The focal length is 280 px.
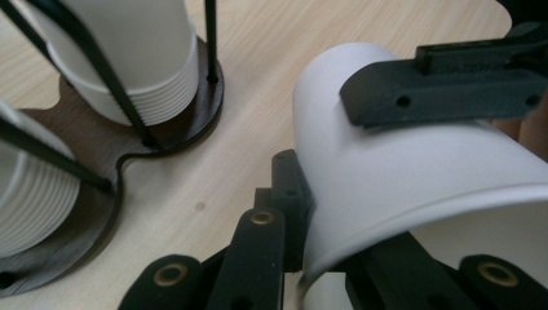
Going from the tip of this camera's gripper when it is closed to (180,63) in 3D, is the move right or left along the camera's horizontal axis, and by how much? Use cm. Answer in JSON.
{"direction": "left", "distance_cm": 6.2}

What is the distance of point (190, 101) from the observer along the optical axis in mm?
196

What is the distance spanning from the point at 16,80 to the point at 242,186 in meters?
0.169

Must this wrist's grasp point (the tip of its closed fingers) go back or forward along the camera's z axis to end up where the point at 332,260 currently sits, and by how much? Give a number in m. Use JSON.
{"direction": "back", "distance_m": 0.050}

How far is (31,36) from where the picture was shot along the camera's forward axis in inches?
5.60

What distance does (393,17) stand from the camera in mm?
281

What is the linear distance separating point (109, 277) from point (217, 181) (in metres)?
0.086

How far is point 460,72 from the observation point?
56 mm

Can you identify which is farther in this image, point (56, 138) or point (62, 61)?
point (56, 138)

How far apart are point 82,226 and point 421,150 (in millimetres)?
181

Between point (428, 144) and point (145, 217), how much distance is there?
17.3 cm

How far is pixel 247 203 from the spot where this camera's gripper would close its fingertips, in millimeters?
91

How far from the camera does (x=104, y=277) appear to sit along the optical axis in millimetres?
166

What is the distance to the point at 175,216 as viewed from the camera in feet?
0.604

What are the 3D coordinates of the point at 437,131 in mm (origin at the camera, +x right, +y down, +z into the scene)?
(36, -5, 61)

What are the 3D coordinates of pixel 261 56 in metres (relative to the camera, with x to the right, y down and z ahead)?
(-0.011, -0.083, 0.235)

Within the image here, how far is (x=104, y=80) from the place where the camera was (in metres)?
0.110

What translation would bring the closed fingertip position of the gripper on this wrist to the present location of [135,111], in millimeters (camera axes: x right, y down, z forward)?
(-79, -29, 26)

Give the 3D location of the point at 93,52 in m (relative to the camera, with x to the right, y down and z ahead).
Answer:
(-0.061, -0.035, 0.094)

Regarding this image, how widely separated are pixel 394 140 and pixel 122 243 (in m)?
0.174

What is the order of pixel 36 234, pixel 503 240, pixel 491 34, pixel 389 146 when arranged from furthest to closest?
pixel 491 34 > pixel 36 234 > pixel 503 240 > pixel 389 146

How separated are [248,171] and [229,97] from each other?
6.0 centimetres

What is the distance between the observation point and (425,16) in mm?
292

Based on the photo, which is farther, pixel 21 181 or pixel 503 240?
pixel 21 181

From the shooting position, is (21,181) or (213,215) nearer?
(21,181)

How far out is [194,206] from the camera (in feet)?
0.619

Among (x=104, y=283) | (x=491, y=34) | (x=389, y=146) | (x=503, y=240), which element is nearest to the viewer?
(x=389, y=146)
